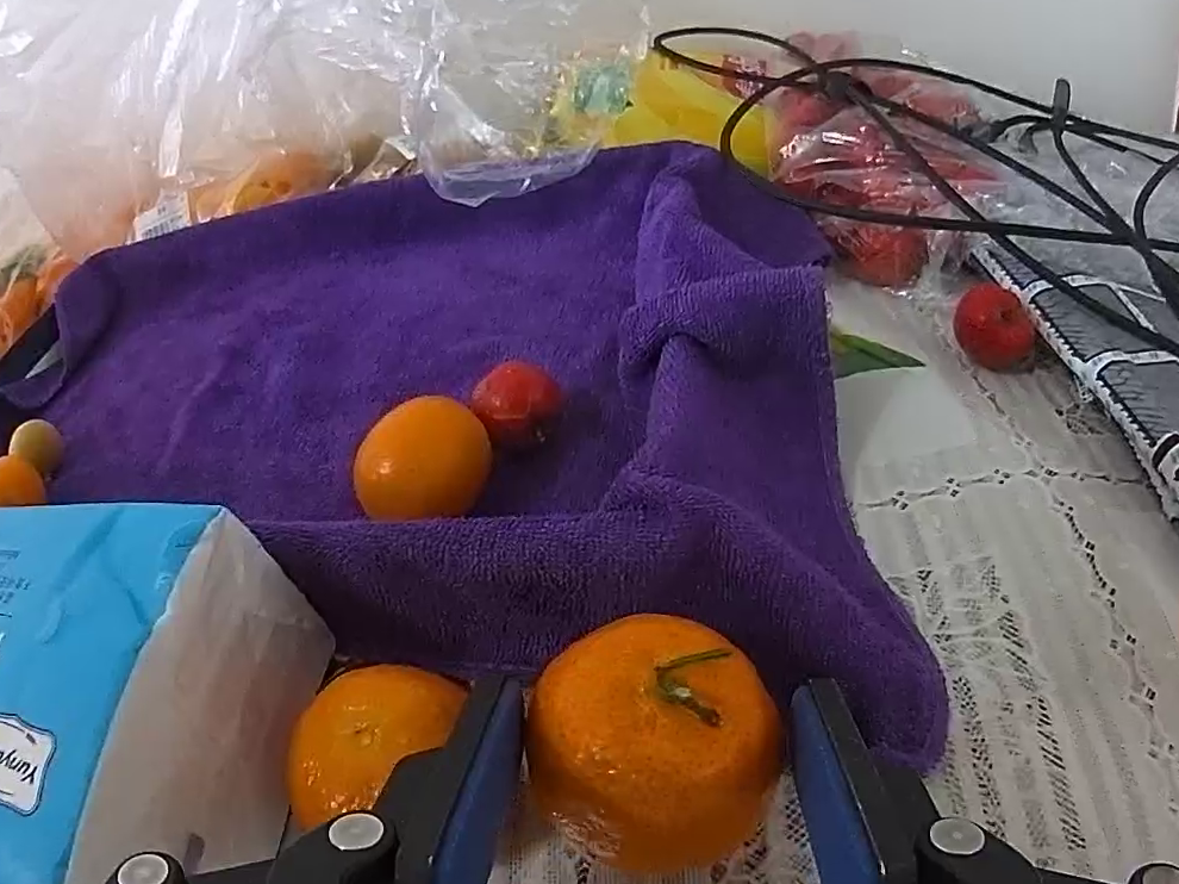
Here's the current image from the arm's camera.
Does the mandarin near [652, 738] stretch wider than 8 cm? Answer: no
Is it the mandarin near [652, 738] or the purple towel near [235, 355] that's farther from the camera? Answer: the purple towel
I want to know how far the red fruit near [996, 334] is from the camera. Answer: 20.7 cm
